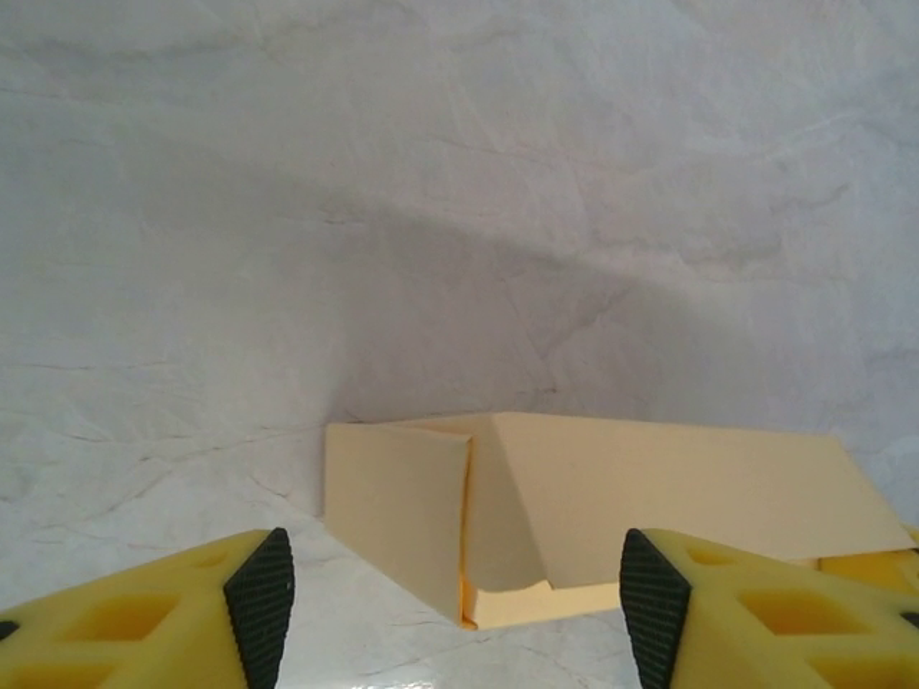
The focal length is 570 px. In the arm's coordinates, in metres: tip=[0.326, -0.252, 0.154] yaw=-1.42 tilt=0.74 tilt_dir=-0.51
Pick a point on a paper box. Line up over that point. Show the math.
Paper box: at (498, 516)
Where the gripper would land: (277, 477)
Gap right in the picture ≈ 0.025 m
Gap up in the picture ≈ 0.000 m
Picture right, in the arm's axes = (cos(yaw), sin(yaw)) = (cos(-1.42), sin(-1.42)) = (0.150, -0.989)
Picture up, in the arm's axes = (-sin(yaw), cos(yaw)) = (0.989, 0.150)
Move = gap right × picture right + gap up × picture up = 0.025 × (0.150, -0.989) + 0.000 × (0.989, 0.150) = (0.004, -0.025) m
New position = tip + move = (0.326, -0.252) + (0.004, -0.025) = (0.330, -0.277) m
Length of the move = √(0.004² + (-0.025)²) = 0.025 m
Lined up before the move (within 0.02 m)? 0.025 ≥ 0.02, so no
